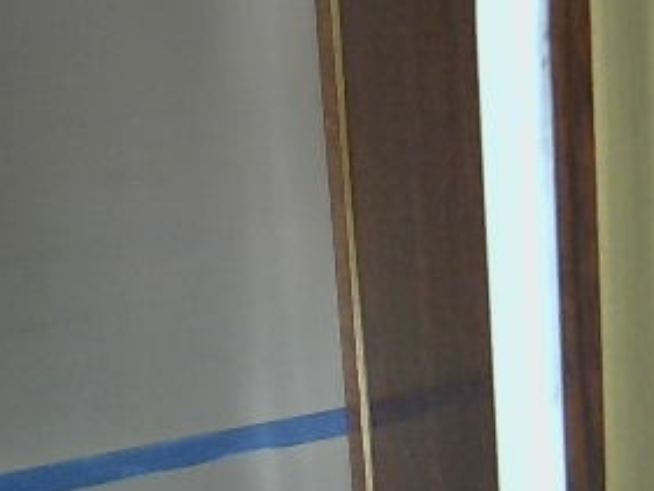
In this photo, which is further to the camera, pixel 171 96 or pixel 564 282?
pixel 171 96

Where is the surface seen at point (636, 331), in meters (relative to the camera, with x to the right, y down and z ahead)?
(0.061, 0.017, 0.224)

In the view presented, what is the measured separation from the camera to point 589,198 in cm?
23.2

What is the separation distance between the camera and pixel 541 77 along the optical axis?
0.20m

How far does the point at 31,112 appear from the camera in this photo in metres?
0.31

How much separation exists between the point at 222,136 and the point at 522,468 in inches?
6.48

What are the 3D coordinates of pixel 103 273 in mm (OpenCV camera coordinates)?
(-69, 9, 331)

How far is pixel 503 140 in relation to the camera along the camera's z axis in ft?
0.65

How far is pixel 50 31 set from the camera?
0.31m

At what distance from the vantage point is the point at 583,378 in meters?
0.24

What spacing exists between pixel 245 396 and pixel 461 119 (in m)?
0.13

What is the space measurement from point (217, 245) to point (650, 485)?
0.16 metres

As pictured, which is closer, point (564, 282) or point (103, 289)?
point (564, 282)

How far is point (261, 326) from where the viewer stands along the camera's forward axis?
14.08 inches

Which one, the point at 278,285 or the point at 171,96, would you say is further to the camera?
the point at 278,285

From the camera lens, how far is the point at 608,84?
0.22 m

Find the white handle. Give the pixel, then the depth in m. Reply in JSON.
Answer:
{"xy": [522, 312], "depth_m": 0.206}

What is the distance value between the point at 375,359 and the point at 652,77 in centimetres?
16.4
